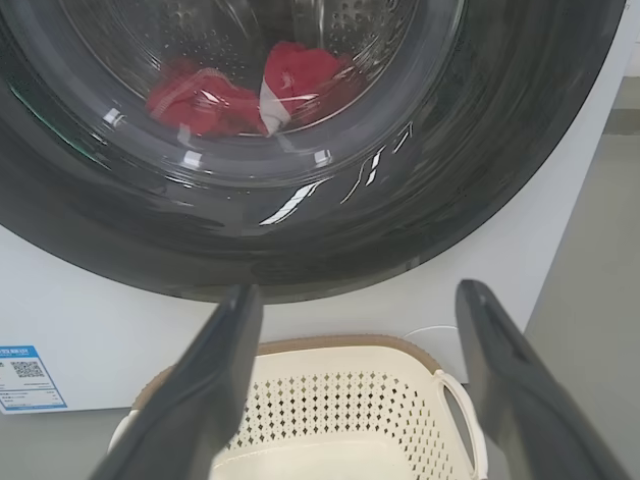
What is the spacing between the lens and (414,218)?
1.310 ft

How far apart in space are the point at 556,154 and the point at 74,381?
554 mm

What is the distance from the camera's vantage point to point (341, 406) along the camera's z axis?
1.884 ft

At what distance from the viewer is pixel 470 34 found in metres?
0.349

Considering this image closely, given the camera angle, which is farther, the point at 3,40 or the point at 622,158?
the point at 622,158

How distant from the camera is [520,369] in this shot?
7.6 centimetres

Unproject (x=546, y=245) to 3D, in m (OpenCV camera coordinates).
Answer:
(0.230, 0.007, 0.492)

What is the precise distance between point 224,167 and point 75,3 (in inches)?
6.48

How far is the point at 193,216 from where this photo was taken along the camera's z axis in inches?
16.17

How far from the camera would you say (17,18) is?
1.170ft

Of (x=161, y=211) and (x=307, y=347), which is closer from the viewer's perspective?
(x=161, y=211)

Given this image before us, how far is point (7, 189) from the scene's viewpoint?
37.7 cm

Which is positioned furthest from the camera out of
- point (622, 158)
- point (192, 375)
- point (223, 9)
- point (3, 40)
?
point (622, 158)

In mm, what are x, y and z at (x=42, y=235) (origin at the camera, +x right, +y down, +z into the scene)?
(-218, -2, 403)

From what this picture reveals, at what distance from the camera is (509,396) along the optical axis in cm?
7.3

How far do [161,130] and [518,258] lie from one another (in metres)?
0.364

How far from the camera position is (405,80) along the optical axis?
40.8cm

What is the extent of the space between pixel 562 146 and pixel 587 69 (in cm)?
10.2

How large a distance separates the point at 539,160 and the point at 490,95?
0.064 m

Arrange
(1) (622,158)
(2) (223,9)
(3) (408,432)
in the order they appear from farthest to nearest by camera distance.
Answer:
(1) (622,158), (3) (408,432), (2) (223,9)

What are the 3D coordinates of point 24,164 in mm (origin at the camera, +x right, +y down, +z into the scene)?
(-212, -53, 371)

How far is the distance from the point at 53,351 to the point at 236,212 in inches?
11.02
